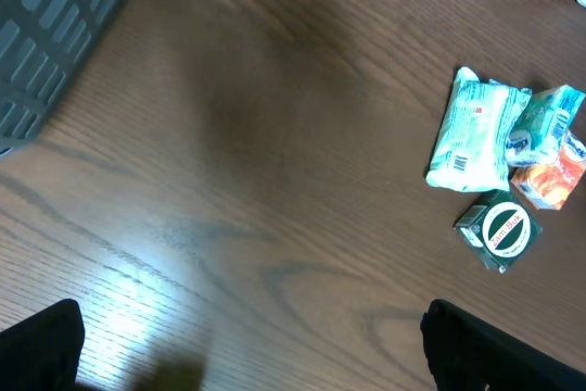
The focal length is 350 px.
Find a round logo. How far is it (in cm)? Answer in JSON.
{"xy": [506, 222], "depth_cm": 35.4}
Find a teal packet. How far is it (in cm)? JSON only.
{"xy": [535, 139], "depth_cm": 33.1}
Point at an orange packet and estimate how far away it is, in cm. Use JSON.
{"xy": [545, 180], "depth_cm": 35.3}
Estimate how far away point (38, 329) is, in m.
0.080
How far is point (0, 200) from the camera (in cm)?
30.5
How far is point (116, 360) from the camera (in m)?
0.323
